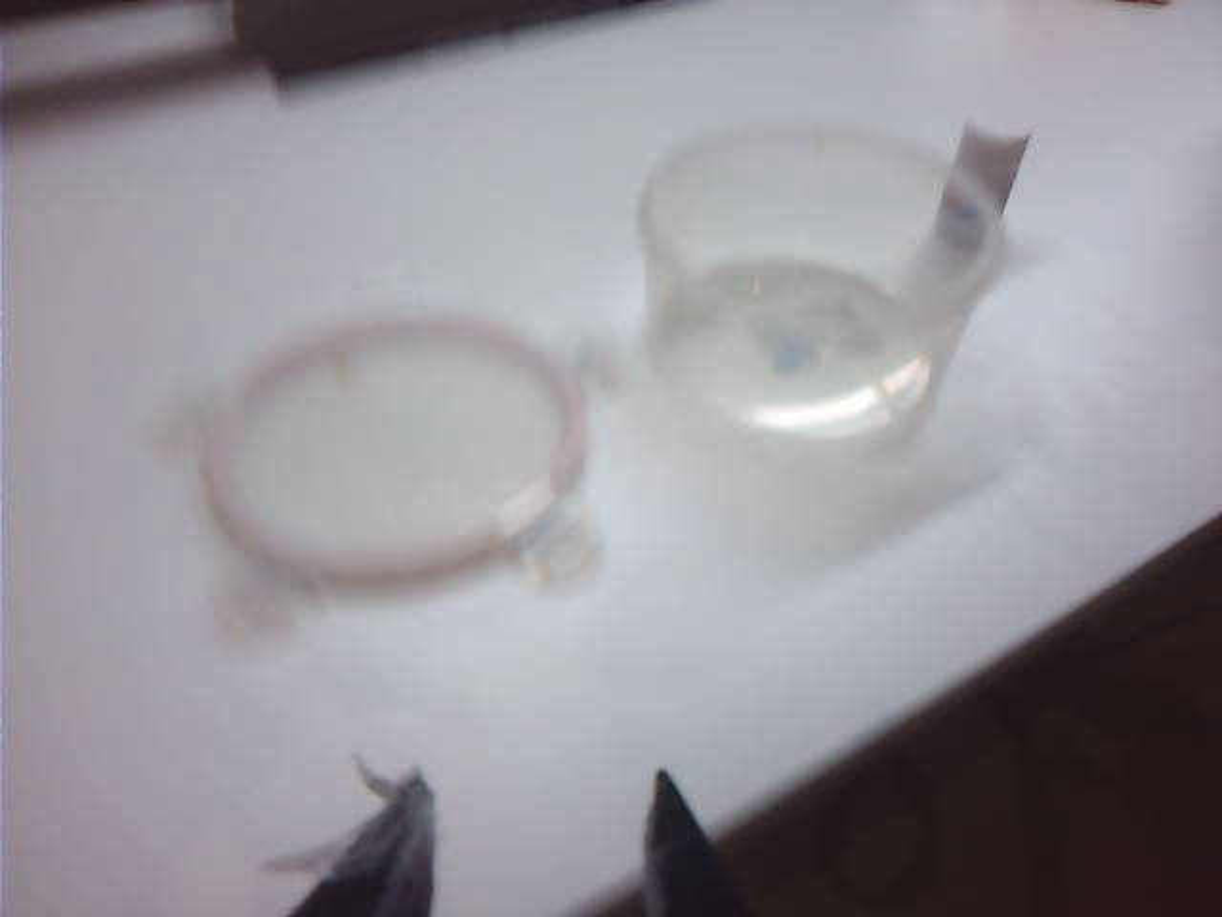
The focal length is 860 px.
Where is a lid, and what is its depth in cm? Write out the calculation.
Location: (388, 453)
Edges: (208, 489), (584, 411)
Size in pixels = sqrt((584 - 208)^2 + (489 - 411)^2) = 384 px
Real size ≈ 15.9 cm
Distance = focal length * real size / size in pixels = 860 * 15.9 / 384 = 35.6 cm
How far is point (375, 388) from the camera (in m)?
0.402
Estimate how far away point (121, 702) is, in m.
0.293
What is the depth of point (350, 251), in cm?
48.3
